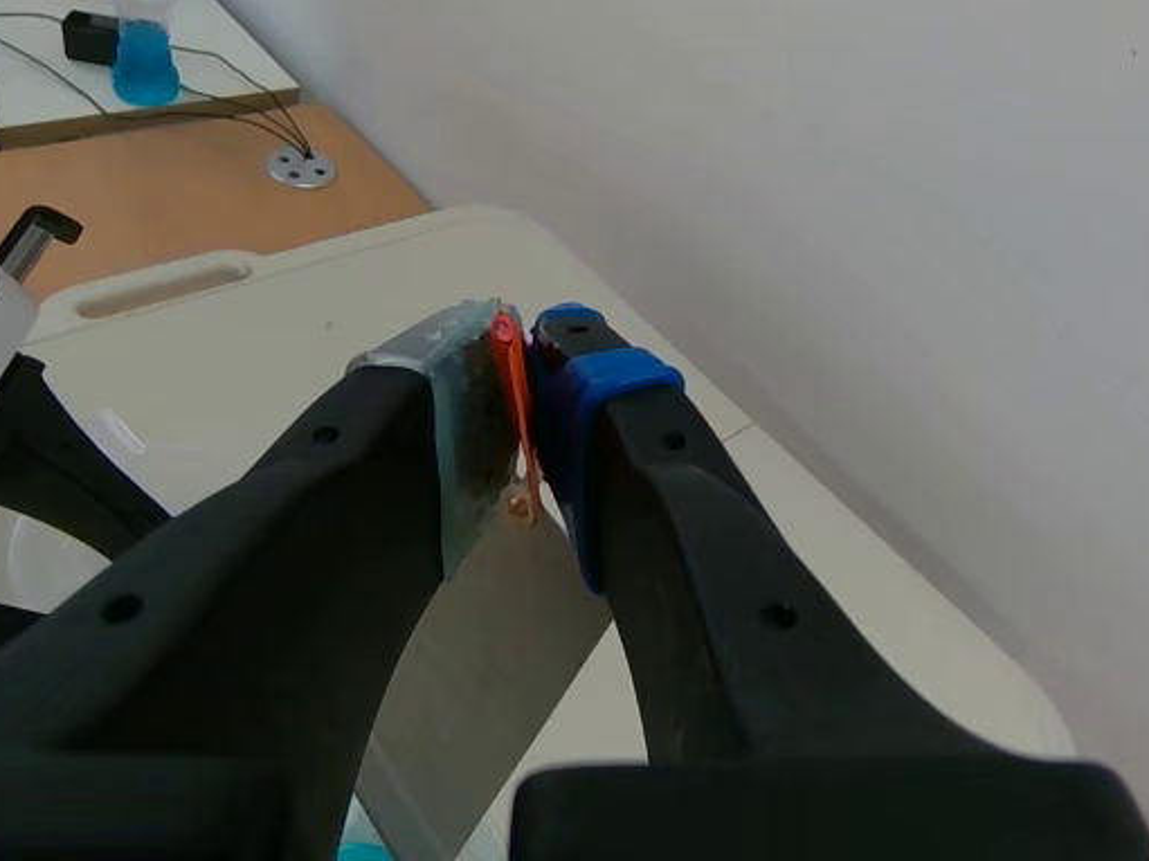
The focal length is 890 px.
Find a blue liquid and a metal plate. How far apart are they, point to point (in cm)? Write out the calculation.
Blue liquid: at (145, 75), depth ≈ 98.1 cm
Metal plate: at (295, 169), depth ≈ 100.4 cm
Difference across the image ≈ 19.4 cm
Depth difference = 100.4 - 98.1 = 2.3 cm
Straight-line distance = sqrt(difference across the image^2 + depth difference^2) = sqrt(19.4^2 + 2.3^2) = 19.5 cm
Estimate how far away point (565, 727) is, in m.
0.409
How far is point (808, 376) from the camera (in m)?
0.731
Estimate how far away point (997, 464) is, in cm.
63.9
